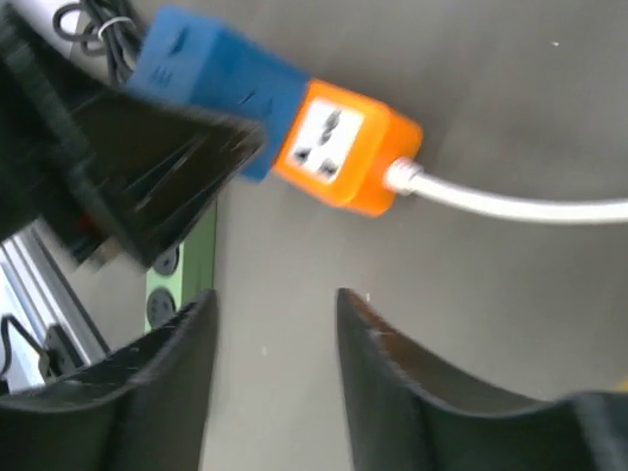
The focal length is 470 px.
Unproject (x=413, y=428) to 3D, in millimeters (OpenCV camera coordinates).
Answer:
(14, 27, 66)

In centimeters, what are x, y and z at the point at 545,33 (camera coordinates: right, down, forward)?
(10.3, -9.0, 21.2)

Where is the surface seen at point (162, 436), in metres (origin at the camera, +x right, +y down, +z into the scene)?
(-0.027, 0.036, 0.081)

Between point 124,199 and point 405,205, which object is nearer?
point 124,199

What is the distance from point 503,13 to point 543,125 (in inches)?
2.27

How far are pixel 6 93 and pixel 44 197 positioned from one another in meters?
0.036

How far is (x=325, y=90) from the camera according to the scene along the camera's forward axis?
0.731ft

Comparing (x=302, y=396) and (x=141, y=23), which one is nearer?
(x=302, y=396)

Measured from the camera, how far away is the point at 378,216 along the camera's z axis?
0.867 ft

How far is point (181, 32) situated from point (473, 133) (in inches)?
5.69

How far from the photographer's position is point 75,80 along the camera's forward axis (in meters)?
0.144

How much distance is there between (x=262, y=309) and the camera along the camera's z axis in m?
0.319

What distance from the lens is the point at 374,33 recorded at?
0.870ft

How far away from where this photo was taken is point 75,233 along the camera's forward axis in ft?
0.550

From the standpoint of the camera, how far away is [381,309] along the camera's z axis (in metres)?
0.263

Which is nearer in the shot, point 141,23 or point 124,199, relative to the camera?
point 124,199

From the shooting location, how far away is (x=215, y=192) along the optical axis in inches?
7.87

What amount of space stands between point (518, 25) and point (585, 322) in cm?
13.7

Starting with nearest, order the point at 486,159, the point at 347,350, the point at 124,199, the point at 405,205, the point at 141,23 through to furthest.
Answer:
the point at 347,350
the point at 124,199
the point at 486,159
the point at 405,205
the point at 141,23

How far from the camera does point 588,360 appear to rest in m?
0.202

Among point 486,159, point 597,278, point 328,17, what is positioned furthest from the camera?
point 328,17

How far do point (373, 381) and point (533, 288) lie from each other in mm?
151

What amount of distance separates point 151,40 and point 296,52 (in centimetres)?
11.4
